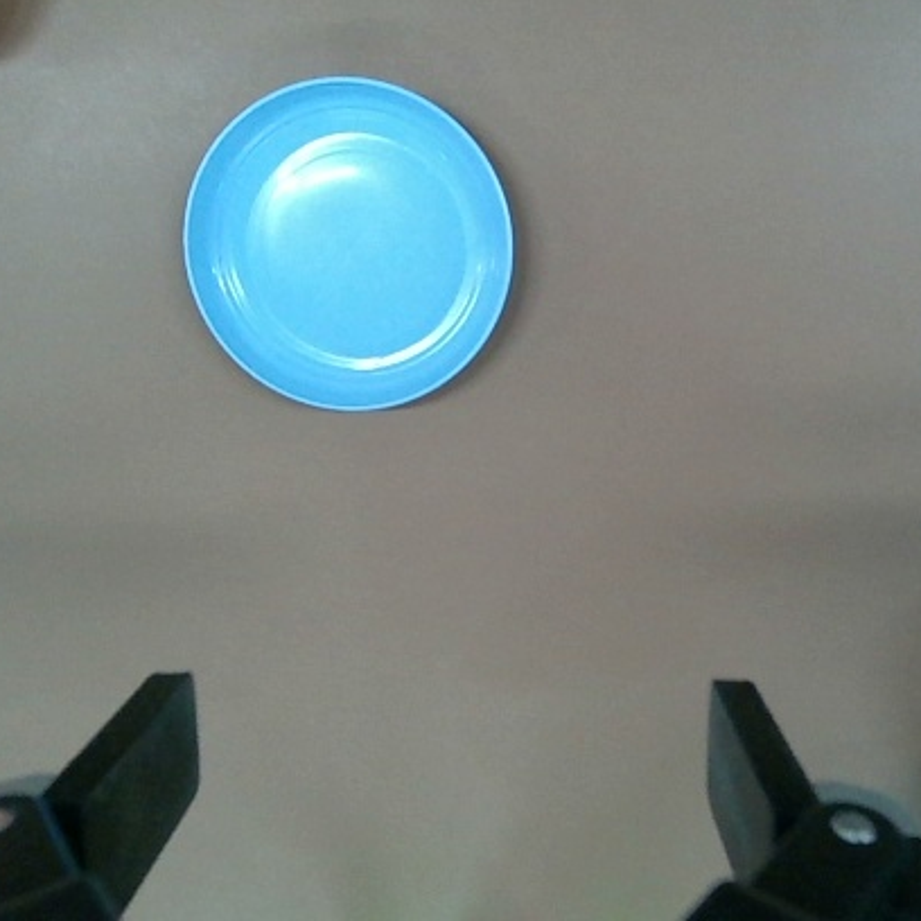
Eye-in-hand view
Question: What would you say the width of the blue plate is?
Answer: 19.9 centimetres

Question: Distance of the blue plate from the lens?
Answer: 54.4 centimetres

